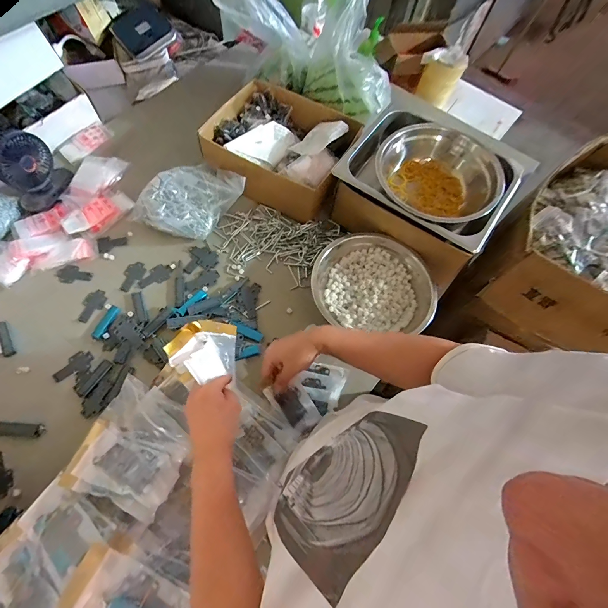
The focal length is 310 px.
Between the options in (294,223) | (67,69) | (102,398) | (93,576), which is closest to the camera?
(93,576)

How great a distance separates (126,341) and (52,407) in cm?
17.1

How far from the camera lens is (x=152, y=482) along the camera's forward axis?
1.305 ft

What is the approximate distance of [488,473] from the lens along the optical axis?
0.228 meters

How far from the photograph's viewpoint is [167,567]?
388mm

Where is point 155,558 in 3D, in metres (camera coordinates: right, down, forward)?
(-0.193, 0.330, 0.384)

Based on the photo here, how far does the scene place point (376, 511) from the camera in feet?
0.860

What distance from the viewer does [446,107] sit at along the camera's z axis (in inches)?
46.01

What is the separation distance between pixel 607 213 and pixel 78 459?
1061 millimetres

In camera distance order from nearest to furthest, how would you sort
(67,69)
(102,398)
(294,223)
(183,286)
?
1. (102,398)
2. (183,286)
3. (294,223)
4. (67,69)

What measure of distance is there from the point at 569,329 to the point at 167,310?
0.835 metres

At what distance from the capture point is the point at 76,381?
57.0cm

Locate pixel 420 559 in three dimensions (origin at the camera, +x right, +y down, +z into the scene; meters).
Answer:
(0.078, 0.174, 0.214)

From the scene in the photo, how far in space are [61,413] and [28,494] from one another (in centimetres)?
13.0

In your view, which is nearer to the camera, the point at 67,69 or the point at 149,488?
the point at 149,488

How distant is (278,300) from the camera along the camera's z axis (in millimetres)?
683

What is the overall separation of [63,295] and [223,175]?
44.2 cm

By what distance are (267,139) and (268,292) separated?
385 mm

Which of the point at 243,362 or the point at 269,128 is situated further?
the point at 269,128

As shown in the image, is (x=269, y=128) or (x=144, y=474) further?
(x=269, y=128)

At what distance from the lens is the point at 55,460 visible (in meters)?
0.511

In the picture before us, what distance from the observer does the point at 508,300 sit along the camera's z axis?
2.319 ft

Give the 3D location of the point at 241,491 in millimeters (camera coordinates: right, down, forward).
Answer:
(-99, 291, 469)
